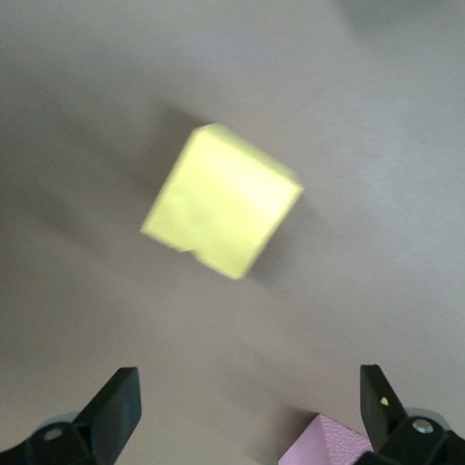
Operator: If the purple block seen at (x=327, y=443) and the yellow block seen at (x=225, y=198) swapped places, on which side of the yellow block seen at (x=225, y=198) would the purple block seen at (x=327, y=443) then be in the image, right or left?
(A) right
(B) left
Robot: B
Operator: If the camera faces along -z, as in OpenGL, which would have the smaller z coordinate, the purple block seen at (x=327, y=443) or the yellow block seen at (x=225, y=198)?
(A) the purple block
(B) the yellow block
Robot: A
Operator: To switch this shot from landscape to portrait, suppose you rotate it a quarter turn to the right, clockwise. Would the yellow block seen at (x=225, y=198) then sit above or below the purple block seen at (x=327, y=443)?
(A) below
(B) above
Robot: B
